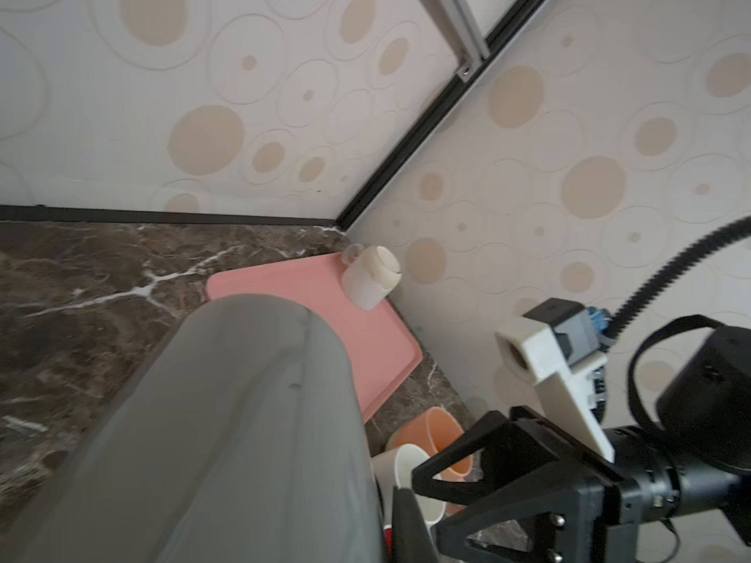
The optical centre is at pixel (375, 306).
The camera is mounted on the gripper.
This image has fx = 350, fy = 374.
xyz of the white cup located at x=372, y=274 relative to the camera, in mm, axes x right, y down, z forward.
(-3, -59, 634)

